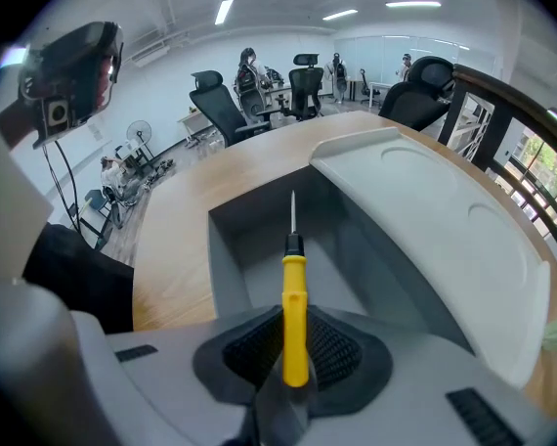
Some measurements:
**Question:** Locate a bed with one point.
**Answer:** I can't spot any bed.

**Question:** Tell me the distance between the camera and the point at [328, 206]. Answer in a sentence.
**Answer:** Seen from the camera, the point at [328, 206] lies at a depth of 7 inches.

